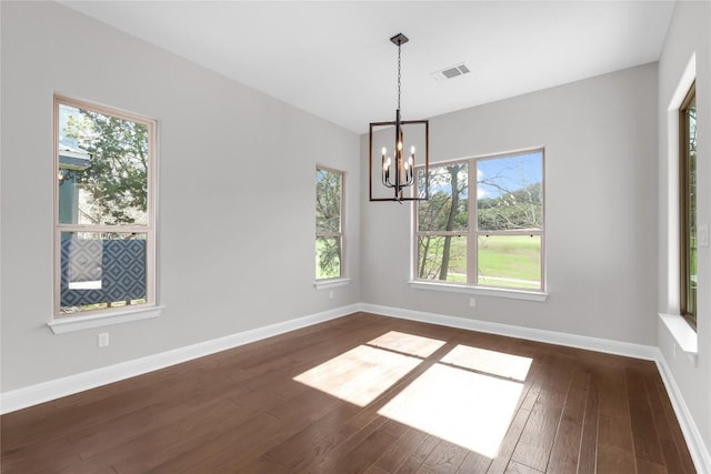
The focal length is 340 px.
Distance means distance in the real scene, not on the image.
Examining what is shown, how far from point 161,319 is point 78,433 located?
119 cm

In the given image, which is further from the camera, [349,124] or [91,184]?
[349,124]

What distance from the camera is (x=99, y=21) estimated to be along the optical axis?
2.85m

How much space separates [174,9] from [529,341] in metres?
4.91

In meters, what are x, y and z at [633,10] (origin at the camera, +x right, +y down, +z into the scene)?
(2.22, -1.81, 2.69)

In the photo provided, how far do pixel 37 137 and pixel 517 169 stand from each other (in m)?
4.88

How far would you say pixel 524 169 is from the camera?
4336mm

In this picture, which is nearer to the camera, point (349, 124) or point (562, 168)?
point (562, 168)

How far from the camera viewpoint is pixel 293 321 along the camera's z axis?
15.1 feet

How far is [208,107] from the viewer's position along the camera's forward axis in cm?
364

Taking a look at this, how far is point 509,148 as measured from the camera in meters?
4.34

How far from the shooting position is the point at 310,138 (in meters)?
4.89

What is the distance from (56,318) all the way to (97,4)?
8.20 ft

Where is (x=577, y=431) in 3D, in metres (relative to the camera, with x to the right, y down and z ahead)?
(1.44, 1.27, 2.19)

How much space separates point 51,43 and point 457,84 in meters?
3.81

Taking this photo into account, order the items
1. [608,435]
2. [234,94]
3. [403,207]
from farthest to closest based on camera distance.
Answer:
[403,207], [234,94], [608,435]

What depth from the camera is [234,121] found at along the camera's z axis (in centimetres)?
389

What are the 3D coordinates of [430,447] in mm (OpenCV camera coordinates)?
(447, 1259, 2008)

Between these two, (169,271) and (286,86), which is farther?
(286,86)

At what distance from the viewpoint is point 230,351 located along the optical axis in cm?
371

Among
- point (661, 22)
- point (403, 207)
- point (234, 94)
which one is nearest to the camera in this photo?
point (661, 22)

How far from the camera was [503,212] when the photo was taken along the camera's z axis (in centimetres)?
449

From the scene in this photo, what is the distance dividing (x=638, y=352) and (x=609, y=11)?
128 inches
